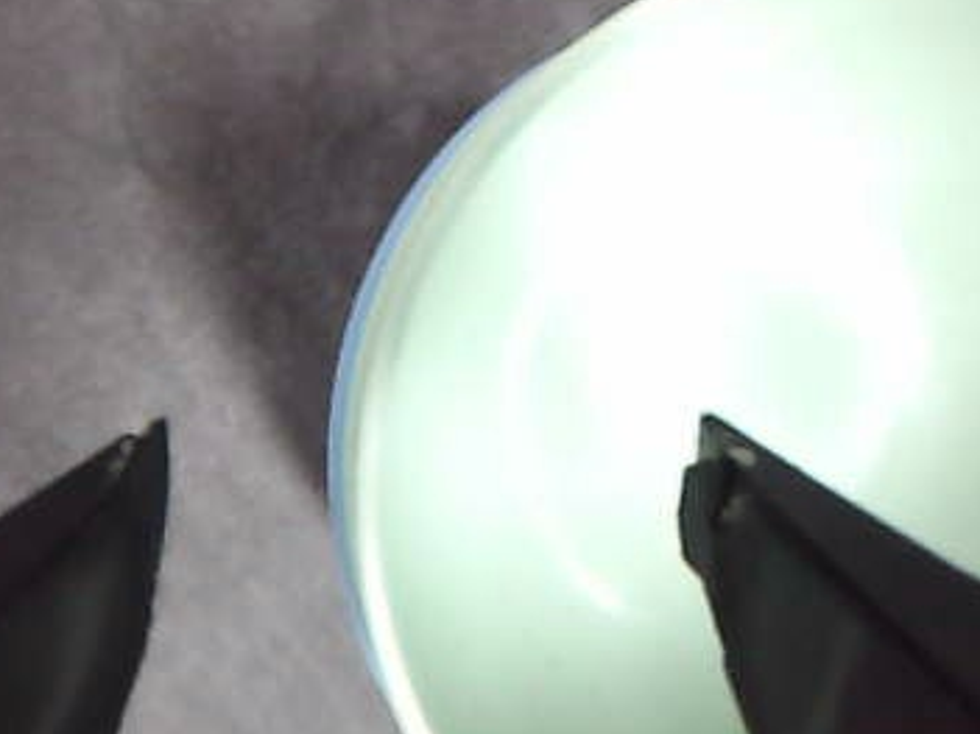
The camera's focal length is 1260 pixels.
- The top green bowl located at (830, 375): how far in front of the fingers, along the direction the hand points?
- About 0.106 m
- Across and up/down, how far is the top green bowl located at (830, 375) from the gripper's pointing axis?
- 0.078 m right and 0.046 m down
